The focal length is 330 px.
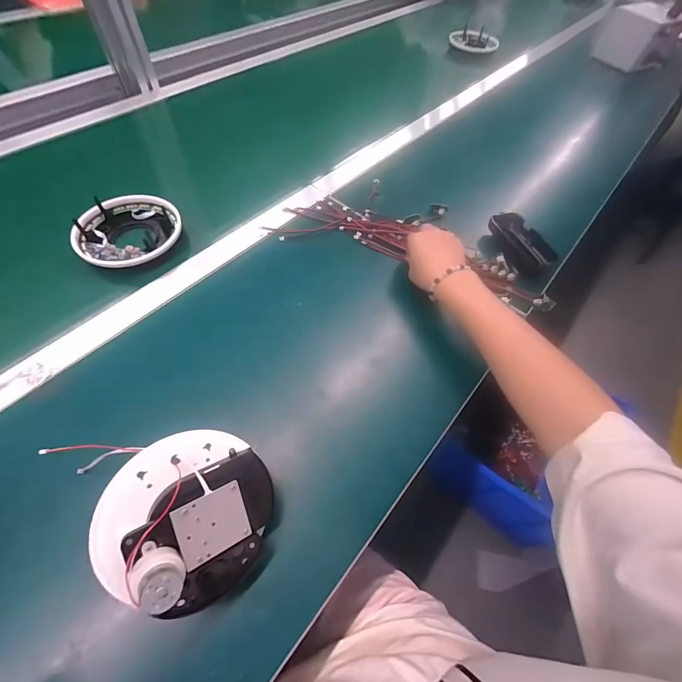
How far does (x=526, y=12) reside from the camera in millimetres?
1283

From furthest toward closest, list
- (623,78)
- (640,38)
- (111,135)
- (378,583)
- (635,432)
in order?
(623,78)
(640,38)
(111,135)
(378,583)
(635,432)

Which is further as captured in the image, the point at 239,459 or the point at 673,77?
the point at 673,77

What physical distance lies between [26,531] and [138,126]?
0.771m

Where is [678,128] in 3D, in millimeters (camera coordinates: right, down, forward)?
(1260, -795, 1246)

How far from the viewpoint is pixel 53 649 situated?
294 millimetres

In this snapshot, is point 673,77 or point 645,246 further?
point 645,246

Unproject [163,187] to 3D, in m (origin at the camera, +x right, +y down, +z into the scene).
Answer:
(-0.457, -0.393, 0.857)

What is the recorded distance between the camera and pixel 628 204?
143.7 centimetres

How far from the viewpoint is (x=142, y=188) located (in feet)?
2.684

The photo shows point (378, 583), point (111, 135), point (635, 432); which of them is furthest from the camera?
point (111, 135)

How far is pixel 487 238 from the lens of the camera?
0.513m

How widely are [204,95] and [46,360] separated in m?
0.895

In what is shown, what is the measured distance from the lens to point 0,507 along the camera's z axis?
28.4 centimetres

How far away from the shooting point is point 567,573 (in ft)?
0.752

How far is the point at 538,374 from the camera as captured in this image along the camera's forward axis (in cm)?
30.1

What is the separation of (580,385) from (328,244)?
346mm

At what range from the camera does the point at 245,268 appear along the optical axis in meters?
0.452

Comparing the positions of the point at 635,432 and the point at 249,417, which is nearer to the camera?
the point at 635,432

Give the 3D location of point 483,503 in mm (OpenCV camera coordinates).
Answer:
(389, 443, 912)

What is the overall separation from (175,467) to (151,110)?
2.588 ft

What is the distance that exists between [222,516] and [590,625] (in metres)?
0.255

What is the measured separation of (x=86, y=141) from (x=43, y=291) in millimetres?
356
